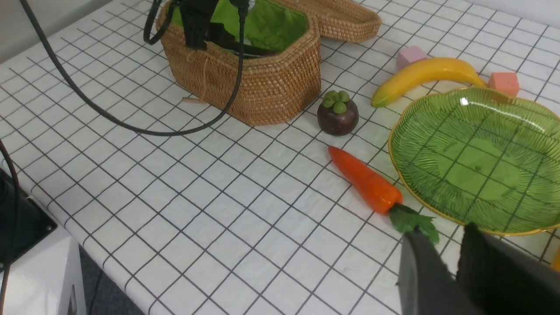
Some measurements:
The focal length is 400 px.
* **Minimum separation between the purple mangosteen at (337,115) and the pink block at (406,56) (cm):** 15.2 centimeters
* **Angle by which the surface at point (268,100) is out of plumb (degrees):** 3 degrees
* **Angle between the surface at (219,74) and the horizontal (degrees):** 89 degrees
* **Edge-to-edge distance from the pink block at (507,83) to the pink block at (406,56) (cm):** 10.5 centimeters
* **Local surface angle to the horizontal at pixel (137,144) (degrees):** 0 degrees
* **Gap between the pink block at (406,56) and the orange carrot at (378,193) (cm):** 21.5 centimeters
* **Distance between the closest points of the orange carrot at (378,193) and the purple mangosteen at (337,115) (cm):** 2.9 centimeters
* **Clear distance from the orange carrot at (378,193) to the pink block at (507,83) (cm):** 24.8 centimeters
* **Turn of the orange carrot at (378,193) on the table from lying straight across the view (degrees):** 56 degrees
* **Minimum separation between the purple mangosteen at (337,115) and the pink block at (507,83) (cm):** 21.4 centimeters
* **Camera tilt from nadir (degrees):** 39 degrees
